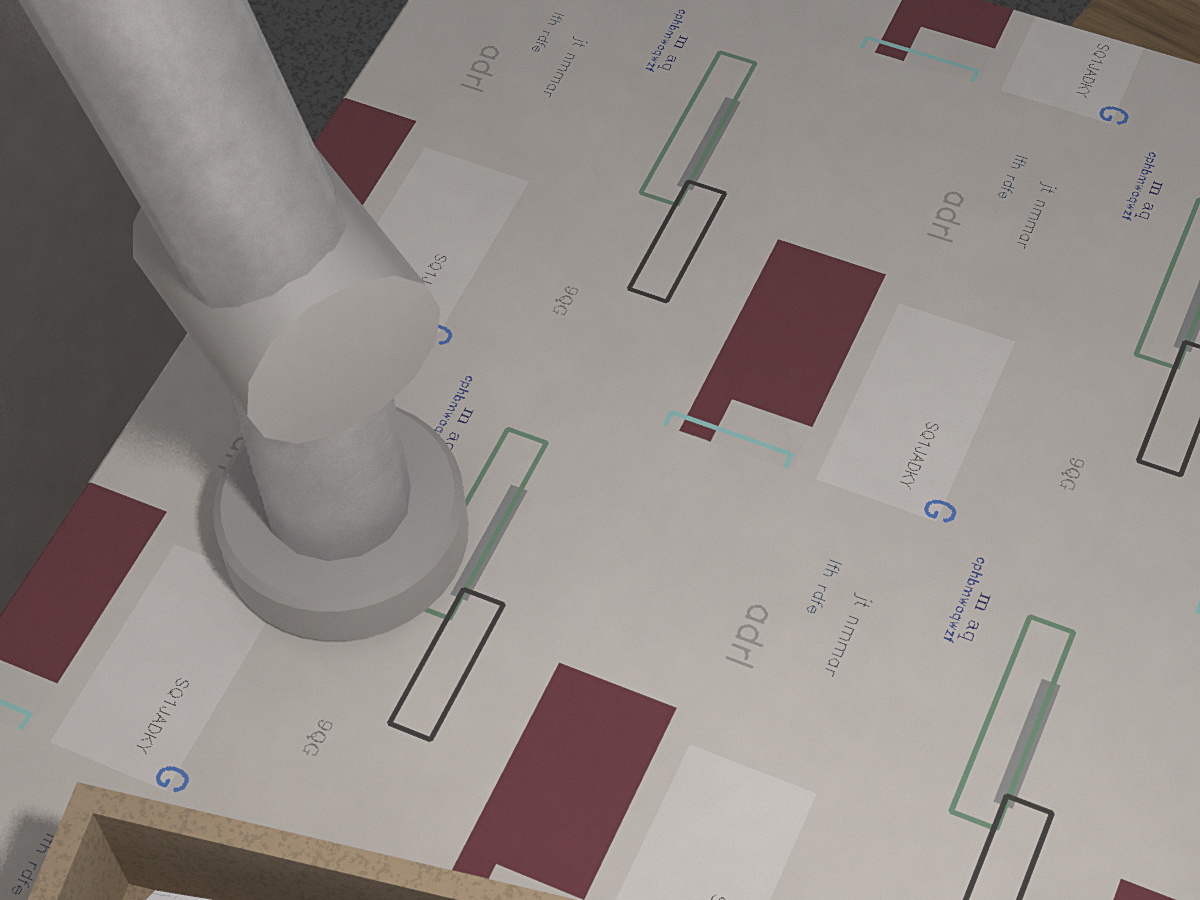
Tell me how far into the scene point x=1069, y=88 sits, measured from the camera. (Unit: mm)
1263 mm.
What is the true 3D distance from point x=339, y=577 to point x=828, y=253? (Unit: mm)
309 mm.
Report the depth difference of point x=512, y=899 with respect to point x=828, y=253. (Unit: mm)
-264 mm.
